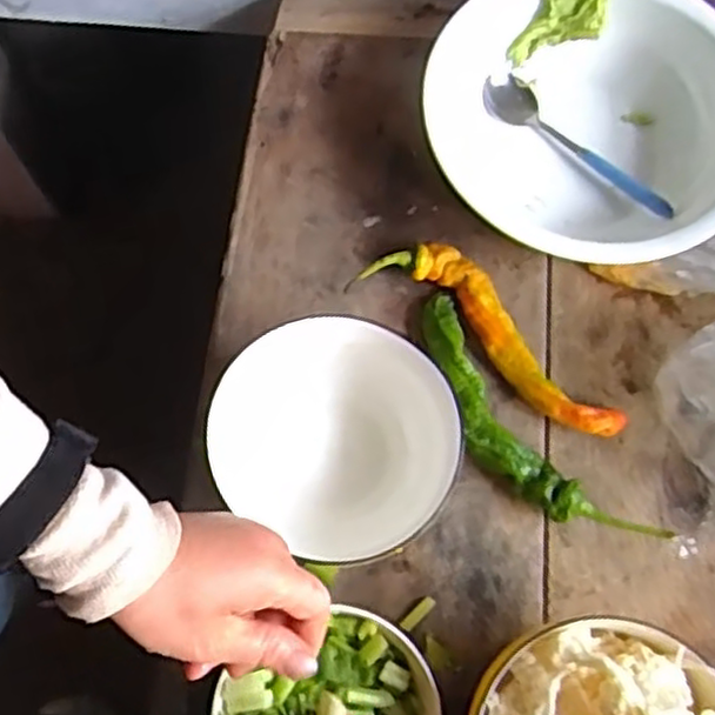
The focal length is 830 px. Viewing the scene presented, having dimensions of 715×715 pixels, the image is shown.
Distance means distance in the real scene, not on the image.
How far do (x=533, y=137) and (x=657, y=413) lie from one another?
223 millimetres

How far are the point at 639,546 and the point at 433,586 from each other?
0.464 ft

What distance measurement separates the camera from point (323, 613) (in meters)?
0.43

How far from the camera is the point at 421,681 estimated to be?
0.49 meters

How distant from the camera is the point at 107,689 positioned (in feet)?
3.98

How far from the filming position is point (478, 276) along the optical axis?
23.47 inches

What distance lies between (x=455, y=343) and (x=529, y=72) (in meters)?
0.23

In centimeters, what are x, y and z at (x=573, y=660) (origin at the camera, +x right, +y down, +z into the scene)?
(11.7, 16.4, 45.9)

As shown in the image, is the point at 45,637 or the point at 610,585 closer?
the point at 610,585

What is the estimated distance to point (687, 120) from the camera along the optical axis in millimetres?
627

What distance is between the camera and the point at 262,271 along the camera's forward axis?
2.010 ft

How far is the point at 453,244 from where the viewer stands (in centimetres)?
62.5

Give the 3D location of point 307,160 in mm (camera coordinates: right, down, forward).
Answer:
(-39, -153, 641)

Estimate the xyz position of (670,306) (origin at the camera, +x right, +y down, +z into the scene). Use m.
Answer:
(0.228, -0.037, 0.620)

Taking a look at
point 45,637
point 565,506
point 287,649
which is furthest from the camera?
point 45,637

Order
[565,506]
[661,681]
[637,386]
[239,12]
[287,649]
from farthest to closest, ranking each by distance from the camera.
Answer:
1. [239,12]
2. [637,386]
3. [565,506]
4. [661,681]
5. [287,649]

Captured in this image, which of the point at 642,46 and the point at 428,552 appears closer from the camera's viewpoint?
the point at 428,552

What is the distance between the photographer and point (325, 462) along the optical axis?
0.57 meters

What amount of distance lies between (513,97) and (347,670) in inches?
16.97

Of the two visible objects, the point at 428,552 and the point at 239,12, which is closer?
the point at 428,552

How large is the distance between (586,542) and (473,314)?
0.569ft

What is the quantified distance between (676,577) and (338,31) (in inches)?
19.17

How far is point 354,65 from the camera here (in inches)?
26.19
